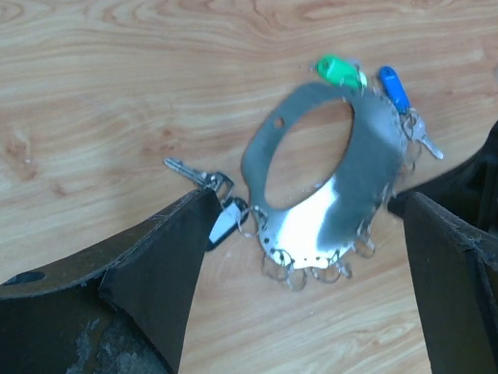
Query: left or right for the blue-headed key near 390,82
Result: right
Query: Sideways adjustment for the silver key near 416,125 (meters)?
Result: My estimate is 0.102 m to the right.
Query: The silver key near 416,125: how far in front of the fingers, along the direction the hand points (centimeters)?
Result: Close to 18.4 cm.
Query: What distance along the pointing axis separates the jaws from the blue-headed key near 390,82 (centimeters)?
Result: 20.8 cm.
